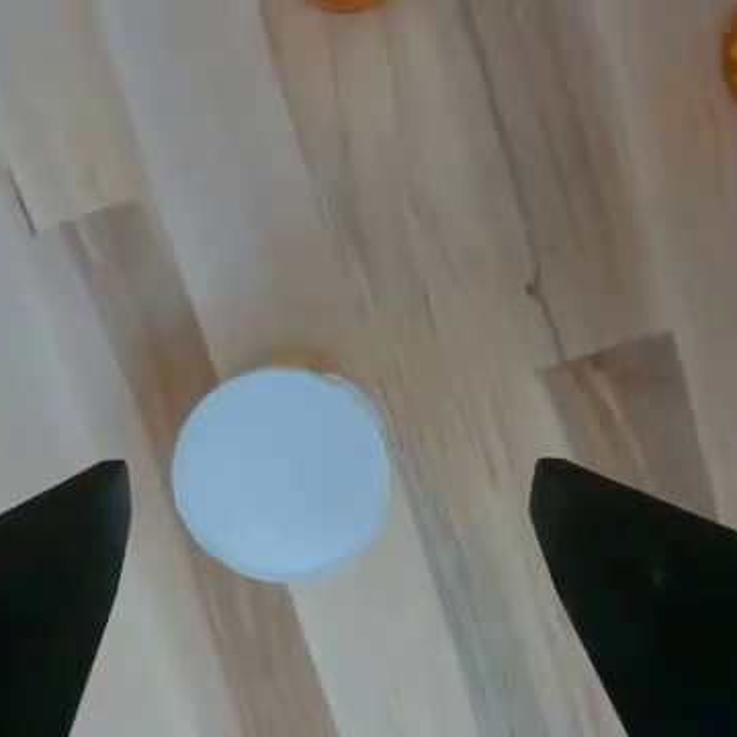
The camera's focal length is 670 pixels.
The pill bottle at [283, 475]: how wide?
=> 0.044 m wide.
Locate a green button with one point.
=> I can't see the green button here.
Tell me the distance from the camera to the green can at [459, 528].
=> I don't see any green can in this image.
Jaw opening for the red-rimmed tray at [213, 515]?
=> I can't find the red-rimmed tray in this picture.
